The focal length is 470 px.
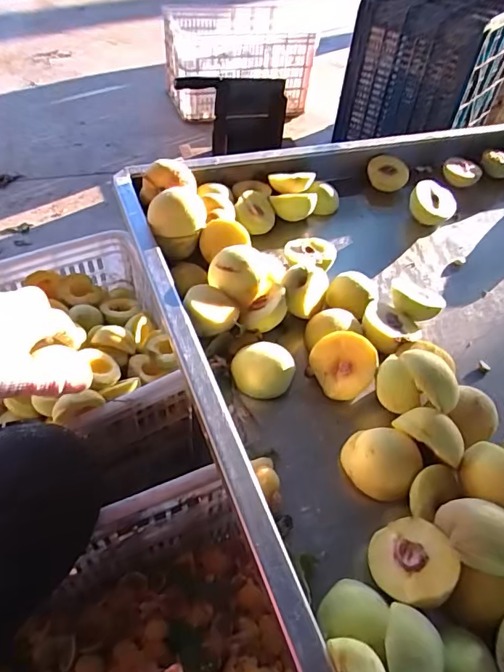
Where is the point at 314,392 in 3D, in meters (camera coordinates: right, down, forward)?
(0.065, 0.058, 0.489)

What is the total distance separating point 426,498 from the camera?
38.6 centimetres

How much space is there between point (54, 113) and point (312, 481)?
1.793 metres

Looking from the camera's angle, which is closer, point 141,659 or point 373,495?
point 373,495

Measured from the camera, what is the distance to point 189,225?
0.553 metres

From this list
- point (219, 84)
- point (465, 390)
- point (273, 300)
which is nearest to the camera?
point (465, 390)

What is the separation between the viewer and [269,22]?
1.813m

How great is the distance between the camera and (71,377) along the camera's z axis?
382 mm

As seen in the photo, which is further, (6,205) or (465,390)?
(6,205)

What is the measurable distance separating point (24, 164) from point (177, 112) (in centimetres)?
58.7

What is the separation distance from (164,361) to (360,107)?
0.947 meters

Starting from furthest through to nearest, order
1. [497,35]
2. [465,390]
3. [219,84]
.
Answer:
[219,84] > [497,35] > [465,390]

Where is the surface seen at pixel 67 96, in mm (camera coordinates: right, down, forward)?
(-700, -909, 1798)

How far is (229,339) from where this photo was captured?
19.53 inches

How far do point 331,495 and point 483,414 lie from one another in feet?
0.538

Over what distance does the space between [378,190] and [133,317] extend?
436mm

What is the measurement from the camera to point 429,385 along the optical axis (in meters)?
0.422

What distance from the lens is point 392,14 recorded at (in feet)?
3.548

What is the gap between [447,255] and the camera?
0.654m

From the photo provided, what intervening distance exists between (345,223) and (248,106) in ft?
2.857

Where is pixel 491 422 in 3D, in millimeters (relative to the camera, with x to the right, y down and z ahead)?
(225, 82, 446)

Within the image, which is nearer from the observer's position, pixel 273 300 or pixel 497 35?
pixel 273 300

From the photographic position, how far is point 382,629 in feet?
1.013
